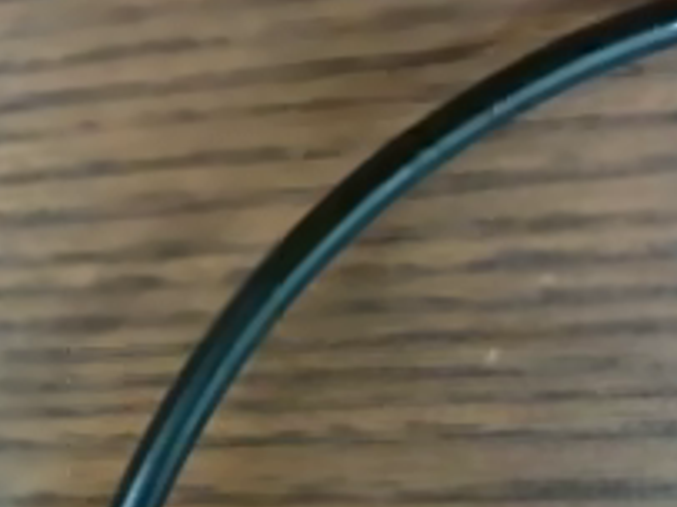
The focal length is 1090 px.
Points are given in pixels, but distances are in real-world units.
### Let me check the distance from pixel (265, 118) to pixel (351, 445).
approx 2.8cm

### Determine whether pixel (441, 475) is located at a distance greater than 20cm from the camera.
Nope.

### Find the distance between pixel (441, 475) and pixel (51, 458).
Estimated: 3.3cm.

